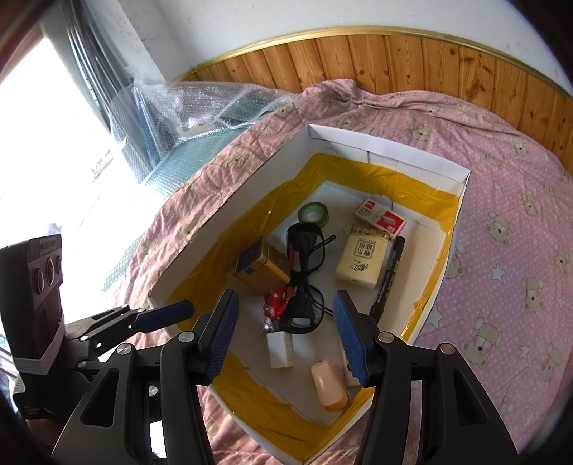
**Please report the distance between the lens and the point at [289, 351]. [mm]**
The camera is 225 mm from the point at [289, 351].

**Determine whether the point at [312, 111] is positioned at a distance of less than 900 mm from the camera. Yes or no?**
Yes

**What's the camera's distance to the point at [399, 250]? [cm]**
25.7 cm from the camera.

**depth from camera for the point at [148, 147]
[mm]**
Roughly 756 mm from the viewpoint.

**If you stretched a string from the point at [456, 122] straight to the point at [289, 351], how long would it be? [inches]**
22.9 in

